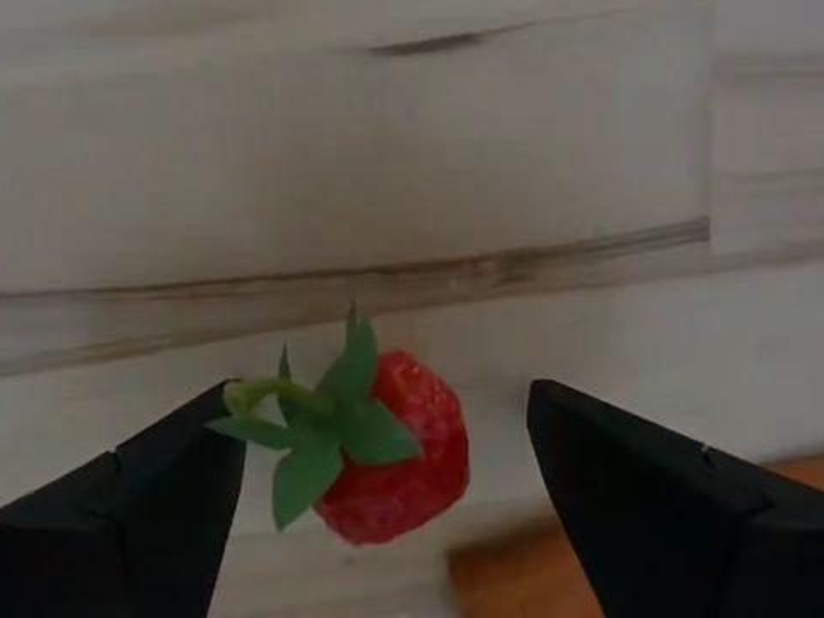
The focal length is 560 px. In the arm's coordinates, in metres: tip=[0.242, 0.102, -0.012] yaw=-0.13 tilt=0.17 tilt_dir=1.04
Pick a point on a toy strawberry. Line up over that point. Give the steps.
Toy strawberry: at (388, 457)
Spot straight below the gripper: (391, 411)
Offset right in the image: about -0.005 m
Offset up in the image: about 0.002 m
Image right, in the arm's axes = (cos(yaw), sin(yaw)) = (cos(-0.13), sin(-0.13)) = (0.992, -0.130)
Image up, in the arm's axes = (-sin(yaw), cos(yaw)) = (0.130, 0.992)
Move = offset right * image right + offset up * image up = -0.005 * (0.992, -0.130) + 0.002 * (0.130, 0.992) = (-0.005, 0.003) m
New position = tip + move = (0.242, 0.102) + (-0.005, 0.003) = (0.237, 0.105) m
Length of the move = sqrt((-0.005)^2 + 0.003^2) = 0.006 m
Lined up before the move (within 0.02 m)? 0.006 < 0.02, so yes
